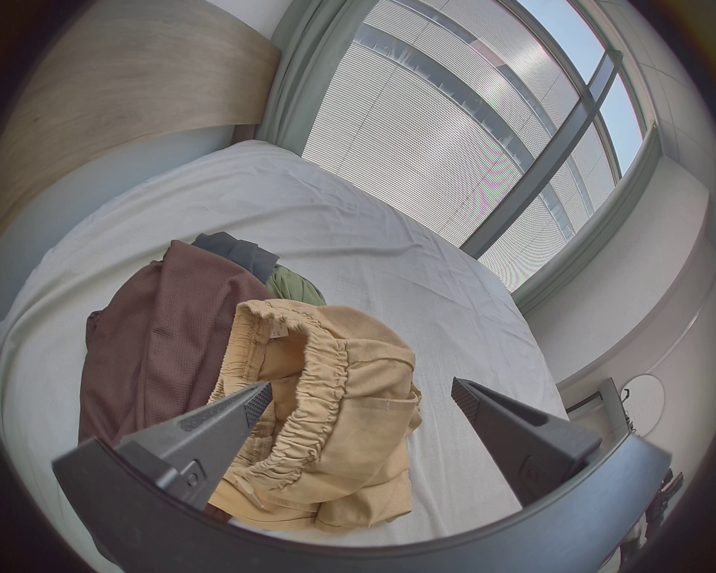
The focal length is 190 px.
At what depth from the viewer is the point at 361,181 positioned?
1.068 metres

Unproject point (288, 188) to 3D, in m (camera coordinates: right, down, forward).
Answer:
(-0.221, -0.313, 0.555)

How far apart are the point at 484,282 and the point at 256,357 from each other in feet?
3.891

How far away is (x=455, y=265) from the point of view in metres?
0.903

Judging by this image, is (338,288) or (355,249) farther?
(355,249)

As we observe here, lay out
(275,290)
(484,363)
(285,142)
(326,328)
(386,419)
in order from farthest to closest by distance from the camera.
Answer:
(285,142) > (484,363) > (275,290) > (326,328) > (386,419)

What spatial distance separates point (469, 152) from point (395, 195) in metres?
0.546

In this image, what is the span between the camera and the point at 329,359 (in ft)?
0.354

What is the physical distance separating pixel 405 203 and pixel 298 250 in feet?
3.291

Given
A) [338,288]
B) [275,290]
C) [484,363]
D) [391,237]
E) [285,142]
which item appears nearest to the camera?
[275,290]

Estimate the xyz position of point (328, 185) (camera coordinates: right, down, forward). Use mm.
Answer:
(-123, -427, 754)

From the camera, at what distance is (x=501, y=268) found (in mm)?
1398

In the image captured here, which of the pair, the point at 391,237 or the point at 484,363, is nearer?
the point at 484,363

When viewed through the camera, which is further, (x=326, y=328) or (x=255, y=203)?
(x=255, y=203)

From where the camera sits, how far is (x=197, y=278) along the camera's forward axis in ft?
0.600

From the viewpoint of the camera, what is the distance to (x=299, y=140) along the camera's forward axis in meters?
0.817

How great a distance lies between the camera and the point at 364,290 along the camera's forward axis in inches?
16.53

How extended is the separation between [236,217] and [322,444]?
431mm

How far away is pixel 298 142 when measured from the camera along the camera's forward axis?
825 mm

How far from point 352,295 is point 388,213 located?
0.641m

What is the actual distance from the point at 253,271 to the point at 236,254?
0.114 ft

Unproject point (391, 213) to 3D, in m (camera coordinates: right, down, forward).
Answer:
(0.162, -0.357, 0.905)

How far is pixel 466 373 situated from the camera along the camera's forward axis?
40.5 centimetres
